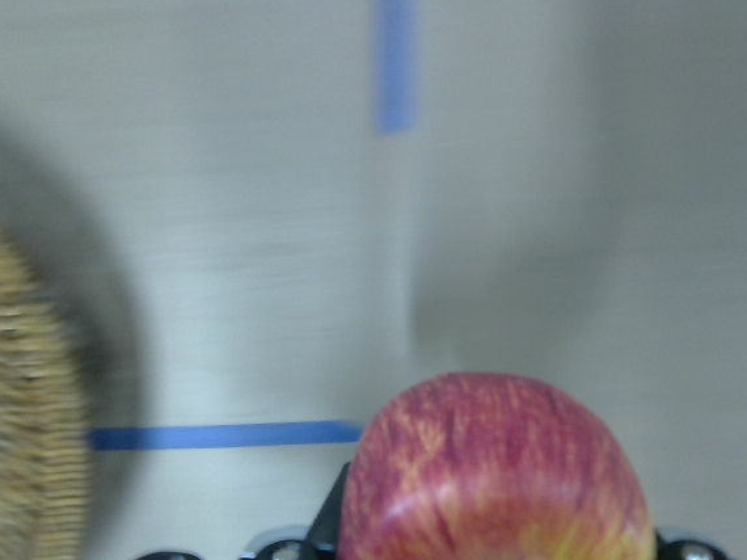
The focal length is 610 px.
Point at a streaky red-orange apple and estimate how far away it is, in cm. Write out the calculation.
Position in the image: (493, 499)
Edges: (345, 491), (641, 491)
Apparent span = 641 - 345 = 296 px
Physical span ≈ 5.7 cm
Depth = focal length * physical span / apparent span = 610 * 5.7 / 296 = 11.7 cm
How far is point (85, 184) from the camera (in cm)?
24.2
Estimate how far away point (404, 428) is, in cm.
12.1
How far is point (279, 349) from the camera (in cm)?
25.2
